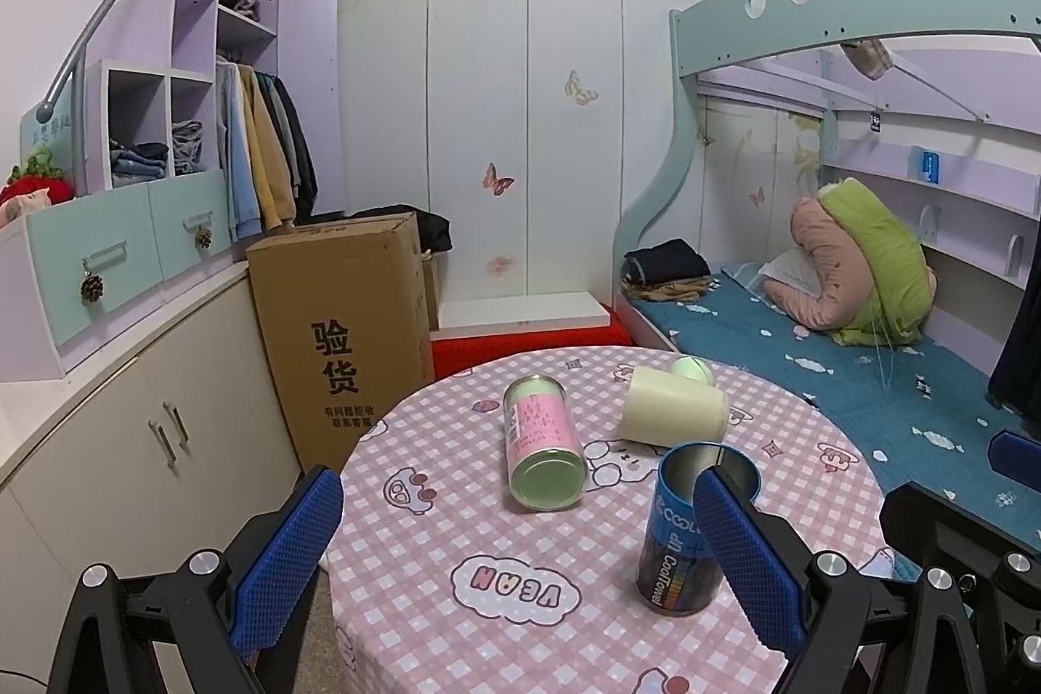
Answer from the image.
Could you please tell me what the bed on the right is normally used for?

Sleeping and resting.

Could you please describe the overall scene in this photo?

The photo shows a bedroom with a round table covered by a pink checked cloth, with several cylindrical items on it. Behind it are a large brown carton, storage cabinets with hanging clothes, and a bed with teal bedding. Dark gripper fingers with blue pads reach in from the bottom of the view.

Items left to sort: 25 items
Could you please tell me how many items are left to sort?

There are 25 items left to sort.

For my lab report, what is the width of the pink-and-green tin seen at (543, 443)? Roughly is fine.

6 cm

